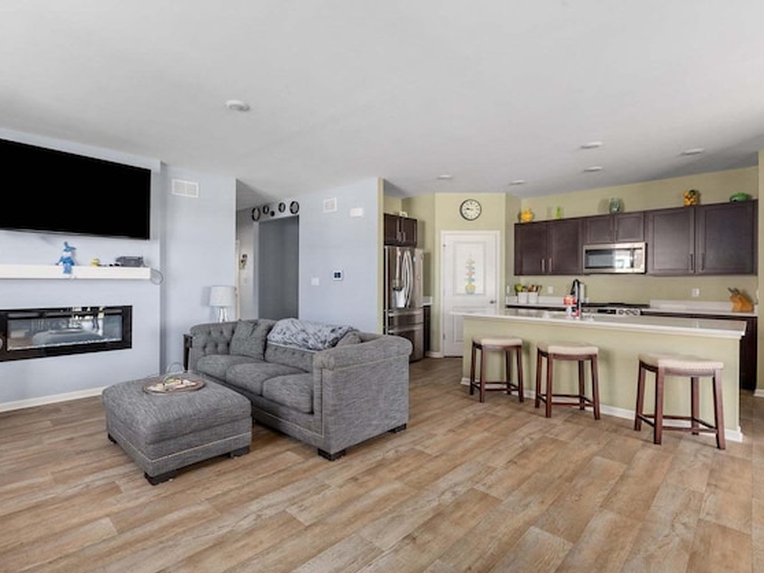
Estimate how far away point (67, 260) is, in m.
4.238
